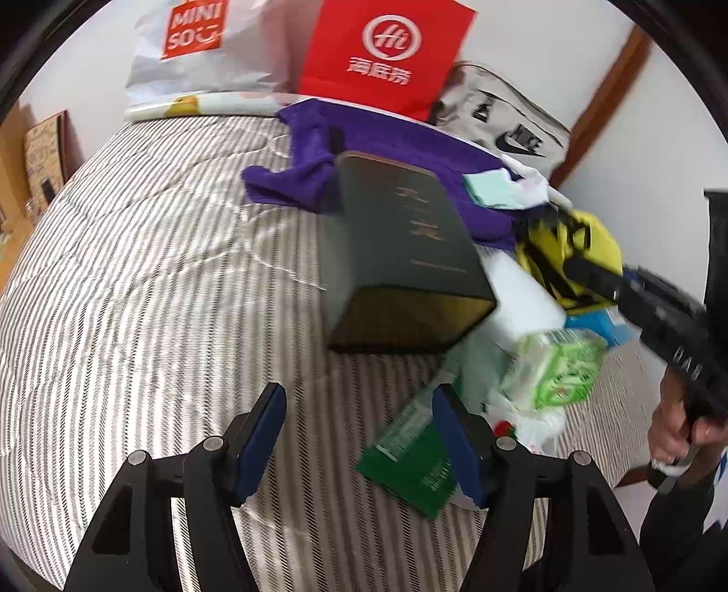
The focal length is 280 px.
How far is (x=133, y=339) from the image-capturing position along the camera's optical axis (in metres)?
0.12

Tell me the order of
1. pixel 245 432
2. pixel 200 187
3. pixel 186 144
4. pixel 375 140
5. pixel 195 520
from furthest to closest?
pixel 375 140 → pixel 186 144 → pixel 200 187 → pixel 245 432 → pixel 195 520

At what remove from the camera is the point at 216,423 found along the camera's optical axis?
0.12 metres

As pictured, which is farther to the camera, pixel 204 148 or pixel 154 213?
pixel 204 148

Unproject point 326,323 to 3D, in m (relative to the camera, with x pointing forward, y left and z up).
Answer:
(0.164, 0.020, -0.005)

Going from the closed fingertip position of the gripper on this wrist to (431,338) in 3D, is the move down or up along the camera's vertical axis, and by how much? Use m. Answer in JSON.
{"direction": "up", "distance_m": 0.022}

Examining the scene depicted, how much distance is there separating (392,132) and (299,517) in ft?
1.38

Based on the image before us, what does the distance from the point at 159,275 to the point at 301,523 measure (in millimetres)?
165

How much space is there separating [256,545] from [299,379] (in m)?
0.09

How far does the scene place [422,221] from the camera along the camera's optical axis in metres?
0.14

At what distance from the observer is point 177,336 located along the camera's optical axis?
130 mm

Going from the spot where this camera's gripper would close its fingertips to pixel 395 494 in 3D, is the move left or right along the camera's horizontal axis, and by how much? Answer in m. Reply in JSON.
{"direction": "right", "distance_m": 0.019}

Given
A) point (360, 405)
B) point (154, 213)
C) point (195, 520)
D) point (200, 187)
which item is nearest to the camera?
point (195, 520)

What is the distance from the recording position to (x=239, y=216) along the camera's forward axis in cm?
18.9

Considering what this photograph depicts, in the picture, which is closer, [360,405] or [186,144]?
[360,405]

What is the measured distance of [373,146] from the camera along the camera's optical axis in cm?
30.8

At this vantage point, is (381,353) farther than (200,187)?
No

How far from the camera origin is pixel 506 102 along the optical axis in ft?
1.15

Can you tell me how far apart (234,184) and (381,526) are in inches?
10.60

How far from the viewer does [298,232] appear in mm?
197

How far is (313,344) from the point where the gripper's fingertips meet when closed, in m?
0.04

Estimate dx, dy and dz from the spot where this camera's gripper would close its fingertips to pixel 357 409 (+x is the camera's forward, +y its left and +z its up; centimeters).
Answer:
(1.2, 0.1, -1.5)

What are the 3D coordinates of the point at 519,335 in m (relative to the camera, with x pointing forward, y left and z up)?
(0.151, -0.098, -0.013)

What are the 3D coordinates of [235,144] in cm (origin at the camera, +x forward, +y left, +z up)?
(24.3, 13.6, 18.8)

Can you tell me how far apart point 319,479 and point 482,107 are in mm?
569

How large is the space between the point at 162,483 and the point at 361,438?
0.10 metres

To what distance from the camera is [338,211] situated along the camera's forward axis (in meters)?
0.15
